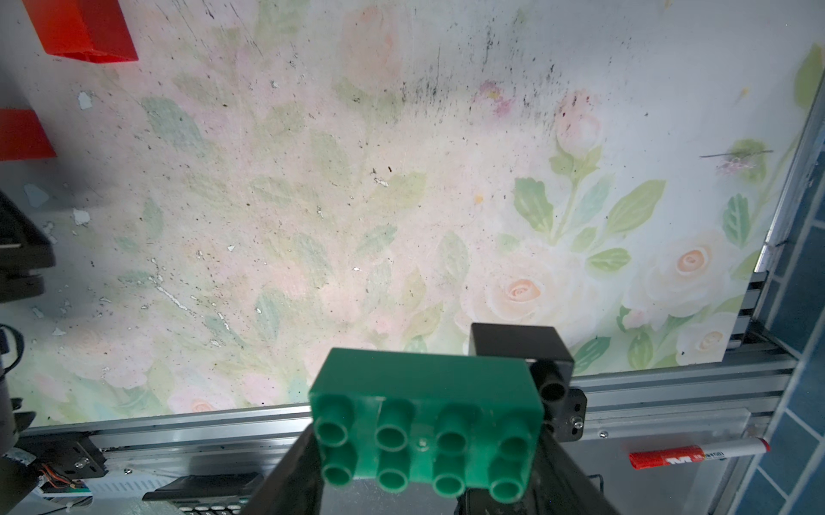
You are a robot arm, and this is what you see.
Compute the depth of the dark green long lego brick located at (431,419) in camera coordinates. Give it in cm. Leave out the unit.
7.8
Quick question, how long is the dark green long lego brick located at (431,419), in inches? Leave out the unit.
2.4
